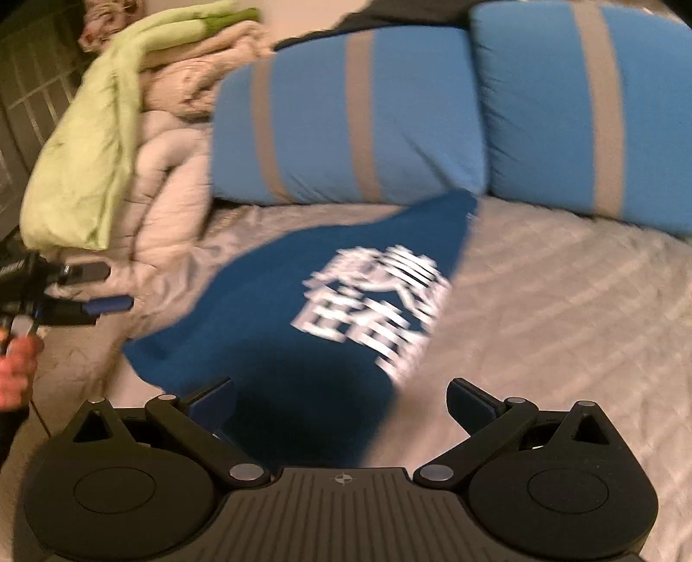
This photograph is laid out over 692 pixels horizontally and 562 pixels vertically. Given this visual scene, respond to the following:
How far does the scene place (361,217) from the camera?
0.54m

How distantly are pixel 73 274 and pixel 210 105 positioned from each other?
0.65 meters

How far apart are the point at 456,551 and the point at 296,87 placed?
2.054ft

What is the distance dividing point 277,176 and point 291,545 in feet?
2.08

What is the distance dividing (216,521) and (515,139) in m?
0.49

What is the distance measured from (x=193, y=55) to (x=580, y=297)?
3.129 ft

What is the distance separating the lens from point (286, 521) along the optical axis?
0.148 feet

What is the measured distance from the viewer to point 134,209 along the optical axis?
0.54 m

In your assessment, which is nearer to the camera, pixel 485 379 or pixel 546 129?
pixel 485 379

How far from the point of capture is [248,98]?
0.54 metres

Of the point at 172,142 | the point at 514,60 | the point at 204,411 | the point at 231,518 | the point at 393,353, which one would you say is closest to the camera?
the point at 231,518

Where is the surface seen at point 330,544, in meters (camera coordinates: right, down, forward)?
(-0.002, 0.038, 0.041)

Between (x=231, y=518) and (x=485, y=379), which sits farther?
(x=485, y=379)

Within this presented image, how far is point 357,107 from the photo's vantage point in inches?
17.93

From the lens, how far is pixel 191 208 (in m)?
0.62

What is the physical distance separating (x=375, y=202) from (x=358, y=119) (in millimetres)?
153

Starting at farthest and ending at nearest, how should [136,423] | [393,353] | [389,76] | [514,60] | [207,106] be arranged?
[207,106]
[389,76]
[514,60]
[393,353]
[136,423]

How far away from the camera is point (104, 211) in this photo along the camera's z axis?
17.65 inches

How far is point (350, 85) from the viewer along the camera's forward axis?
1.457 ft

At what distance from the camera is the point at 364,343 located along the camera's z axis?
0.719 feet

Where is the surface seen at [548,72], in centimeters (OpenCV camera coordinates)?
(26.8, -30.1, 28.1)

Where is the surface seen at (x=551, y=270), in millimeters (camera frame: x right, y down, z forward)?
(240, -37, 321)

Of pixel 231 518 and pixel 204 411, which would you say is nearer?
pixel 231 518
